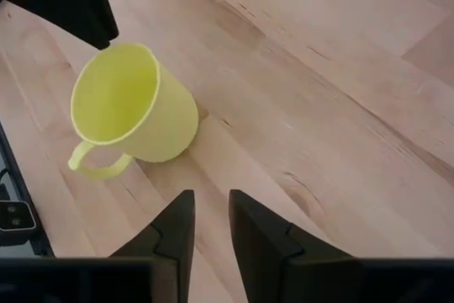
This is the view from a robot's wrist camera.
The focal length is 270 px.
the handle @ (x=104, y=172) distance from fingertips ... 17.9 centimeters
the mug @ (x=134, y=114) along-axis offset from the fingertips ... 16.6 centimeters
the mug @ (x=134, y=114) offset left or right of the gripper ... Left by 6.4 centimeters
